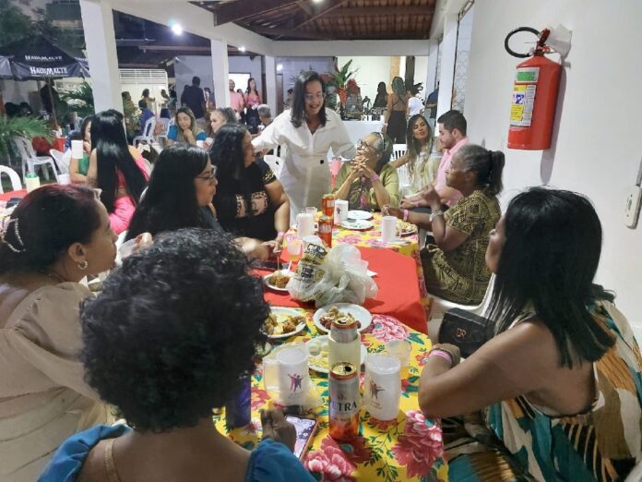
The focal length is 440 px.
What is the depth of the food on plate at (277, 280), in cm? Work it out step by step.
Edge pixels: (267, 279), (290, 279)
True span ≈ 9.4 cm
Span in the image = 290 - 267 = 23 px
Depth = focal length × true span / span in the image = 440 × 9.4 / 23 = 179.8 cm
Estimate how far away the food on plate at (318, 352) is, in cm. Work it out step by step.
Edge pixels: (317, 336), (318, 372)
True span ≈ 11.0 cm
Span in the image = √((318 - 317)² + (372 - 336)²) = 36 px
Depth = focal length × true span / span in the image = 440 × 11.0 / 36 = 134.4 cm
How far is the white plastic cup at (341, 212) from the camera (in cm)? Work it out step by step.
Edge pixels: (340, 199), (339, 224)
True span ≈ 16.2 cm
Span in the image = √((340 - 339)² + (224 - 199)²) = 25 px
Depth = focal length × true span / span in the image = 440 × 16.2 / 25 = 285.1 cm
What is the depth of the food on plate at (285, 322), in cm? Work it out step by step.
Edge pixels: (265, 321), (304, 323)
True span ≈ 13.0 cm
Span in the image = √((304 - 265)² + (323 - 321)²) = 39 px
Depth = focal length × true span / span in the image = 440 × 13.0 / 39 = 146.7 cm
